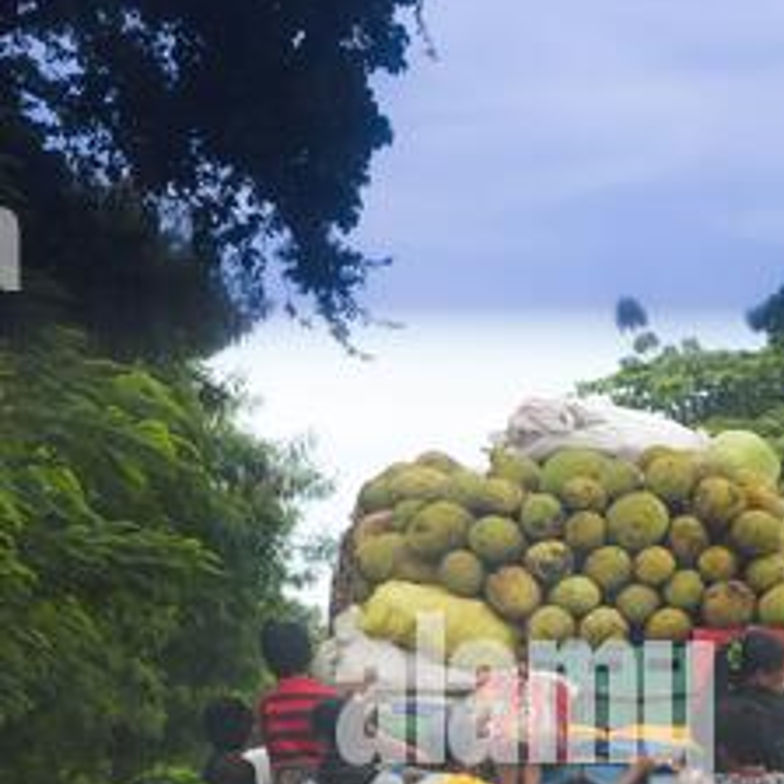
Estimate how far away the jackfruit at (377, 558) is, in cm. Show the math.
Edges: (379, 534), (379, 584)
Real size: about 20.1 cm
Apparent size = 584 - 534 = 50 px
Focal length: about 3350 px
Depth = focal length * real size / apparent size = 3350 * 20.1 / 50 = 1346.7 cm
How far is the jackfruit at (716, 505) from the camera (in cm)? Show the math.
Edges: (719, 475), (719, 535)
Real size: about 23.8 cm
Apparent size = 535 - 475 = 60 px
Depth = focal length * real size / apparent size = 3350 * 23.8 / 60 = 1328.8 cm
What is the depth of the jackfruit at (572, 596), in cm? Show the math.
Edges: (559, 580), (595, 608)
Real size: about 17.8 cm
Apparent size = sqrt((595 - 559)^2 + (608 - 580)^2) = 46 px
Depth = focal length * real size / apparent size = 3350 * 17.8 / 46 = 1296.3 cm
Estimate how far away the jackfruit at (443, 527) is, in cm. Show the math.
Edges: (407, 529), (468, 529)
Real size: about 24.5 cm
Apparent size = 468 - 407 = 61 px
Depth = focal length * real size / apparent size = 3350 * 24.5 / 61 = 1345.5 cm
